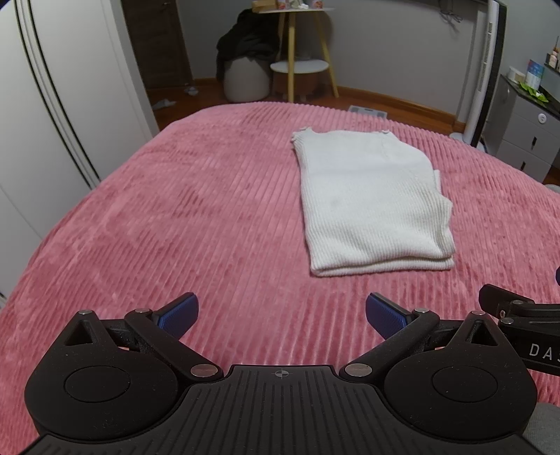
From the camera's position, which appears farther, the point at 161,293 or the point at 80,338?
the point at 161,293

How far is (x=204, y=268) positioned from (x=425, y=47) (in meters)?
1.838

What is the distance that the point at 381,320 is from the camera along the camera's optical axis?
121 millimetres

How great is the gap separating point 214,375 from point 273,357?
0.725ft

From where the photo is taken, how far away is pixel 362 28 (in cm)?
129.9

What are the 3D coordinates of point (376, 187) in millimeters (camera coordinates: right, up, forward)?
(130, 60, 335)

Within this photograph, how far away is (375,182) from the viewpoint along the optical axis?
0.342m

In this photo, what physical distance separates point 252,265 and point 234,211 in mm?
99

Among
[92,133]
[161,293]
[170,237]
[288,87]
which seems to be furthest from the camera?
[288,87]

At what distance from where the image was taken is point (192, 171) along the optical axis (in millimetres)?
463

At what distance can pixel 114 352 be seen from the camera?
0.060m

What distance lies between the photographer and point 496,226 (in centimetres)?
32.4

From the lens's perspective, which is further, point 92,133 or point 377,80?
point 377,80

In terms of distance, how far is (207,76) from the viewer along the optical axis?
7.038 feet

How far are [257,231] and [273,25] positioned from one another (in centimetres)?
172.5

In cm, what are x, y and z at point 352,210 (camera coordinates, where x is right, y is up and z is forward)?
(9.0, 2.6, 31.5)

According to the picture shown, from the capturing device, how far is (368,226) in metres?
0.301

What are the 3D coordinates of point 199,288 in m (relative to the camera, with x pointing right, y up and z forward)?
(-0.104, -0.075, 0.320)

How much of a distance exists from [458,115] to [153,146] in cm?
185.2

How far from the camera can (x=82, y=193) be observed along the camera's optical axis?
101.4 centimetres

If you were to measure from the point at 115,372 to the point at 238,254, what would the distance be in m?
0.296

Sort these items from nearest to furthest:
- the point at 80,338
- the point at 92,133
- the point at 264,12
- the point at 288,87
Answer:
the point at 80,338 < the point at 92,133 < the point at 264,12 < the point at 288,87

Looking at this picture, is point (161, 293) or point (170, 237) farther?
point (170, 237)
